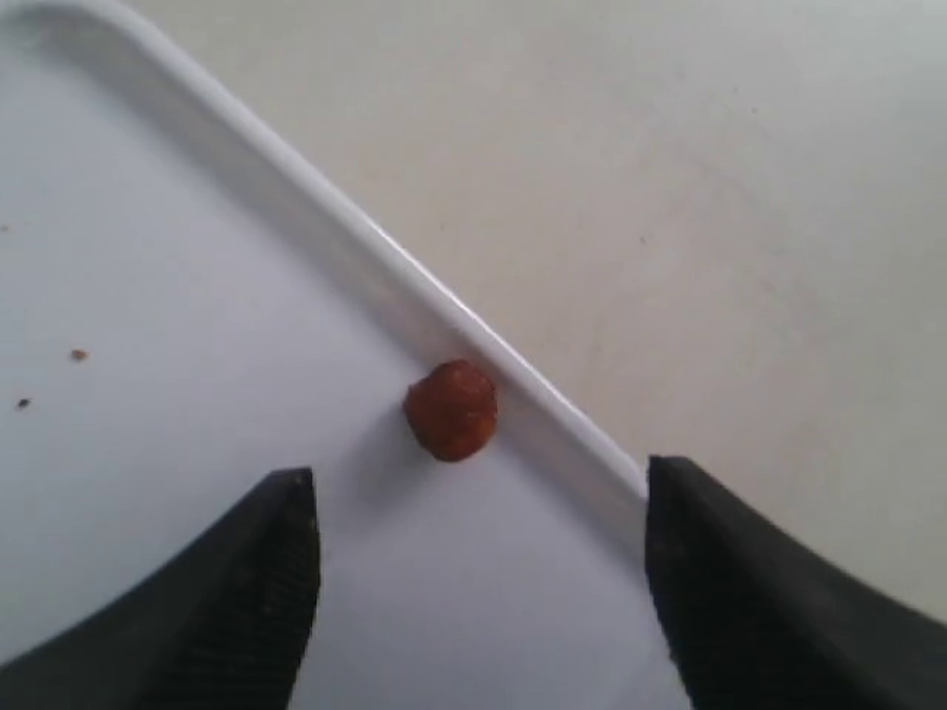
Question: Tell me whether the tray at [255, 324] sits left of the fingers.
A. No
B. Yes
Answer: B.

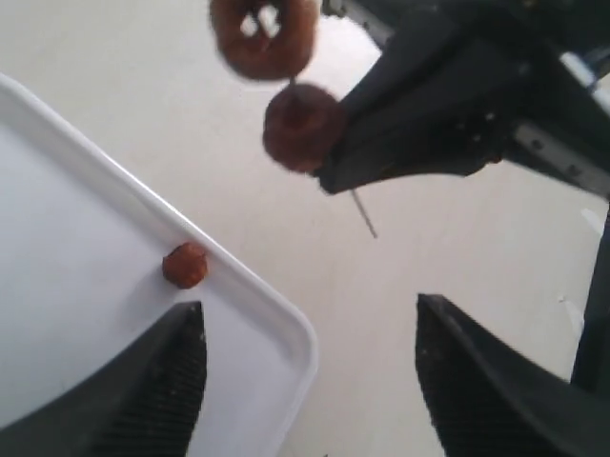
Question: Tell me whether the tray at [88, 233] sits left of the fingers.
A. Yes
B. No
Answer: A.

